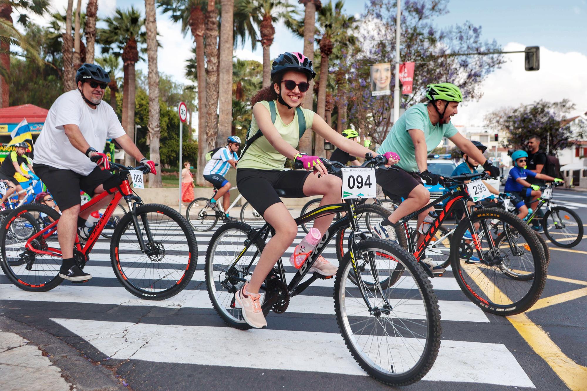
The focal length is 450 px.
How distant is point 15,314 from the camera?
382 cm

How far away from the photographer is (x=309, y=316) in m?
3.80

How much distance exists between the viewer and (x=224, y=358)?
2924mm

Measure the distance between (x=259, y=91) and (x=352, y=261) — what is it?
4.87ft

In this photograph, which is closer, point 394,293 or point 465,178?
point 394,293

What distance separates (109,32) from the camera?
29.4m

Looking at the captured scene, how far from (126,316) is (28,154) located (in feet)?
29.3

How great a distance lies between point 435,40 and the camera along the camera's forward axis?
19.4 meters

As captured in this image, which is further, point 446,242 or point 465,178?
point 446,242

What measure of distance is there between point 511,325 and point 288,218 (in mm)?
2081

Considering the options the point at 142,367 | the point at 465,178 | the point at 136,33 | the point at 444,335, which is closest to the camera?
the point at 142,367

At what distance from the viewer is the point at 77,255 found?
13.9 feet

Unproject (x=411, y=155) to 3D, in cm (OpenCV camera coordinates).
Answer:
(122, -42, 468)

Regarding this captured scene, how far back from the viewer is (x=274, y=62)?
321 cm

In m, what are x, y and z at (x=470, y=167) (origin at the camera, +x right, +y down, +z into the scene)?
(2.52, -0.39, 6.45)

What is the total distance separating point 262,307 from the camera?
3229 millimetres

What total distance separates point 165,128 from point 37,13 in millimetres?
22375

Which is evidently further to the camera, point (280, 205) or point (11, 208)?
point (11, 208)

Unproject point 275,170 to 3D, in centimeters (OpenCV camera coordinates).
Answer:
(-14, -19, 339)

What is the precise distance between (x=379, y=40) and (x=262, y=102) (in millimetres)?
18652

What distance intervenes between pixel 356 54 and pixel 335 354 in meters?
20.2

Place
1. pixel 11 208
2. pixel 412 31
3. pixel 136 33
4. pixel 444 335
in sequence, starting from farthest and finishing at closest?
pixel 136 33 → pixel 412 31 → pixel 11 208 → pixel 444 335

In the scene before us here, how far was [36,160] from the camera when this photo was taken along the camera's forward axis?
4207 millimetres
